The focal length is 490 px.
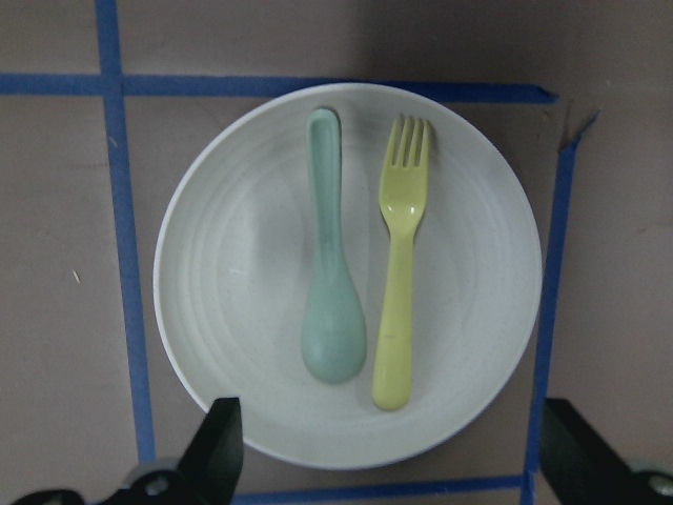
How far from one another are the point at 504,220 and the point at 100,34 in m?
0.23

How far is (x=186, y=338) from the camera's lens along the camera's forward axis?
258mm

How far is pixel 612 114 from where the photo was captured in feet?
0.89

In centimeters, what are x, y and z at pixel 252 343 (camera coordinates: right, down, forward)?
(-4.9, 5.1, 27.2)

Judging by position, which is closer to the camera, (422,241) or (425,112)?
(425,112)

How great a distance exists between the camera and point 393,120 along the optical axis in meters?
0.25

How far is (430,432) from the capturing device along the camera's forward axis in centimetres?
28.3

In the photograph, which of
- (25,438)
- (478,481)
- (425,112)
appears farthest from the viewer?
(478,481)

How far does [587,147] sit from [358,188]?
0.431ft

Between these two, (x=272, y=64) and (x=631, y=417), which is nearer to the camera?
(x=272, y=64)

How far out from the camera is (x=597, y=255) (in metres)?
0.28

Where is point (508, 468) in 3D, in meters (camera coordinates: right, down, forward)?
(0.105, 0.137, 0.306)

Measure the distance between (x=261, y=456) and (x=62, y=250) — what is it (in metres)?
0.16

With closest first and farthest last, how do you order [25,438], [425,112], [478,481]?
1. [425,112]
2. [25,438]
3. [478,481]

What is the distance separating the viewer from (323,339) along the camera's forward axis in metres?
0.27

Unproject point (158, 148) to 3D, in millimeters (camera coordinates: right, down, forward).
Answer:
(-93, -52, 248)

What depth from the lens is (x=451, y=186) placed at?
267 millimetres

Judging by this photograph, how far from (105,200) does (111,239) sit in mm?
20

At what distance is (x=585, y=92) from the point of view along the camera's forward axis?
0.873ft

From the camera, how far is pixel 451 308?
281 mm

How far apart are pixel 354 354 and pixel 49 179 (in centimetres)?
18.3

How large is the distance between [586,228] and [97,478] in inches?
12.42
